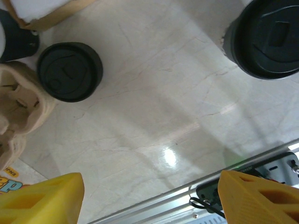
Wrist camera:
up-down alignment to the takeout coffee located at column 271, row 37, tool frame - 6 centimeters up
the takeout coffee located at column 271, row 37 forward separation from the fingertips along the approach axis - 12 centimeters
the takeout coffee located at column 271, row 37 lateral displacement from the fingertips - 12 centimeters right
